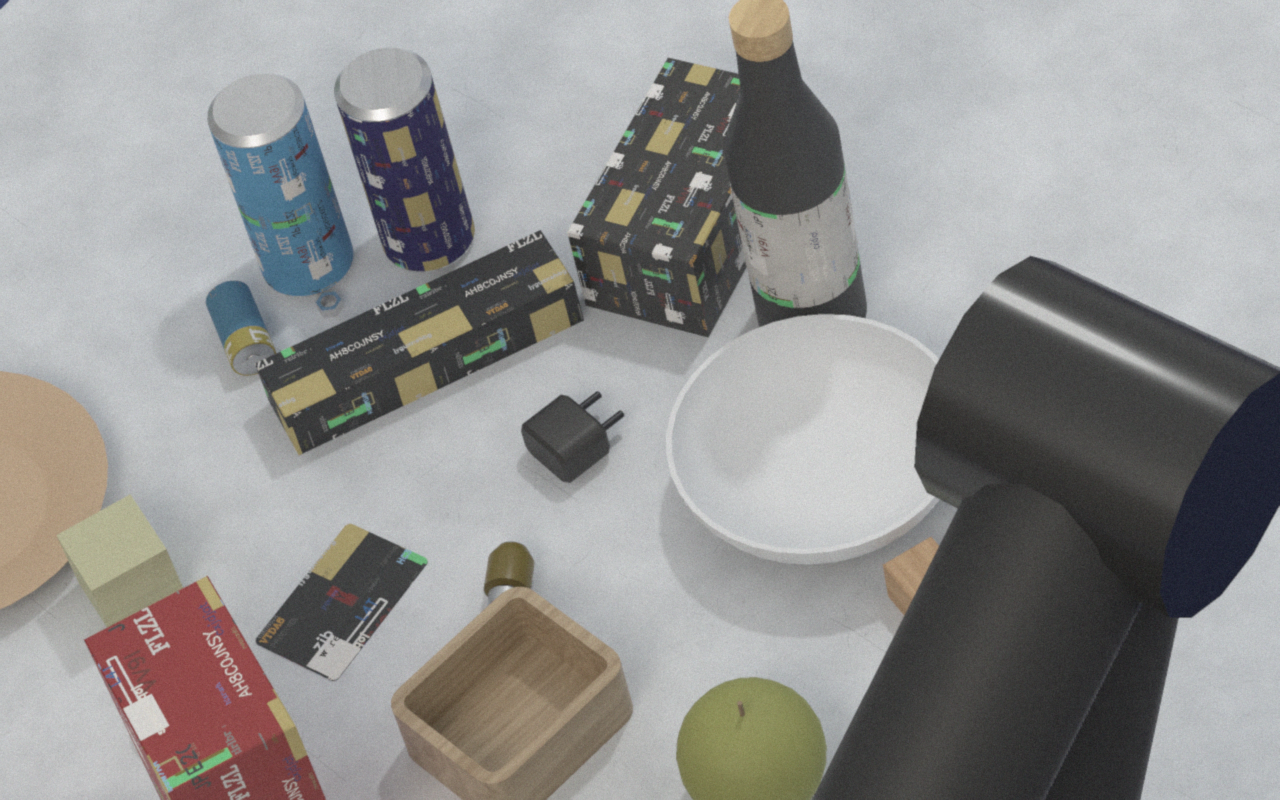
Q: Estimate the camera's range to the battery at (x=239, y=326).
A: about 1.99 metres
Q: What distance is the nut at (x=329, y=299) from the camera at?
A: about 2.02 metres
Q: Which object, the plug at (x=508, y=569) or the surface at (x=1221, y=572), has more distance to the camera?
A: the plug at (x=508, y=569)
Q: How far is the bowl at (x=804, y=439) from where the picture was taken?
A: about 1.91 metres
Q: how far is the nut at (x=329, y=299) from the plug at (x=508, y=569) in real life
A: about 0.24 metres
